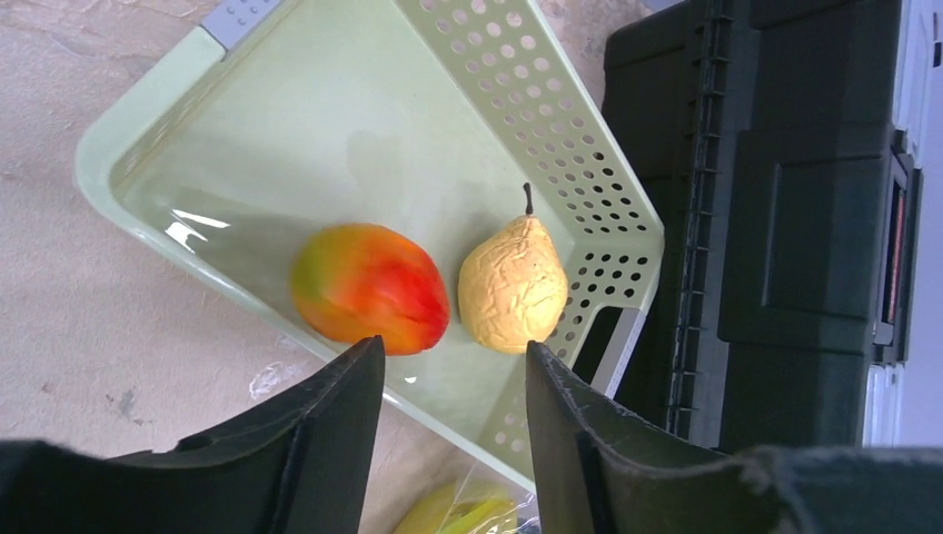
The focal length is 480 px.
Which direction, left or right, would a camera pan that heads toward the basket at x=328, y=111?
Left

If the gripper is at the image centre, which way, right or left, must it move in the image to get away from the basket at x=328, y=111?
Right

